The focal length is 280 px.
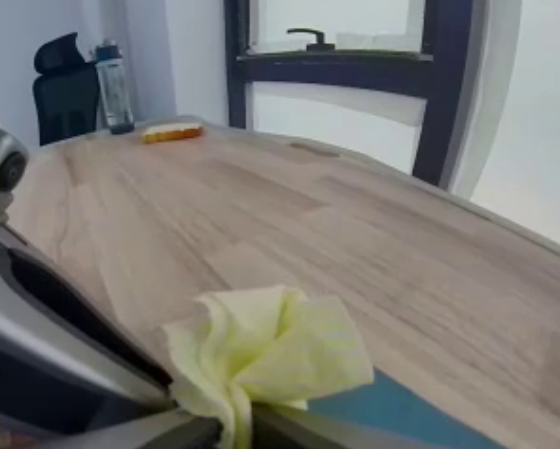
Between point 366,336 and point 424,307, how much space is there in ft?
0.174

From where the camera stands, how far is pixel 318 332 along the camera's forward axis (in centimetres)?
10.5

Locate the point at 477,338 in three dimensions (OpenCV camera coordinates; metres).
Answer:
(0.127, 0.067, 0.157)

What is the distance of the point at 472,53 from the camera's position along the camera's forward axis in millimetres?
532

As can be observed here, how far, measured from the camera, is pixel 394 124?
78.3 centimetres

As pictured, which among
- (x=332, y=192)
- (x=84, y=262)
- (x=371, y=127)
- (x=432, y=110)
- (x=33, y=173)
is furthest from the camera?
(x=371, y=127)

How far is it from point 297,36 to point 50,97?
1342 mm

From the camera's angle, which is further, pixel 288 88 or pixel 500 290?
pixel 288 88

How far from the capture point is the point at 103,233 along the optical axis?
250 millimetres

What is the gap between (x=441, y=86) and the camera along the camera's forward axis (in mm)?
586

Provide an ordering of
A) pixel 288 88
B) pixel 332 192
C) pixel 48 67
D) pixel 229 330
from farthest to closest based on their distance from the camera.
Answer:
pixel 48 67 → pixel 288 88 → pixel 332 192 → pixel 229 330

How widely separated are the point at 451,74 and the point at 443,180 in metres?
0.244

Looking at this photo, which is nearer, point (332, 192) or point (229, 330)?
point (229, 330)

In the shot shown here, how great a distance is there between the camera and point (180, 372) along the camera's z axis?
3.55 inches

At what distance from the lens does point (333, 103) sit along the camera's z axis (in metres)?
0.927

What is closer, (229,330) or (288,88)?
(229,330)

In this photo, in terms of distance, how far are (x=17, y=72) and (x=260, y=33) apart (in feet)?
4.899

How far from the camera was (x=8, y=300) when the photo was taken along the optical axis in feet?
0.190

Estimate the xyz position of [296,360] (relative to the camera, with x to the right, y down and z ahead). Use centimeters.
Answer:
(0.7, 5.0, 10.0)

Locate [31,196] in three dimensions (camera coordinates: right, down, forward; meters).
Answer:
(-0.379, -0.056, 0.348)

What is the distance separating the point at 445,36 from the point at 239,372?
740mm

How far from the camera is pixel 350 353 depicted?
0.337 feet

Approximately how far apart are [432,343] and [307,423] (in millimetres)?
110
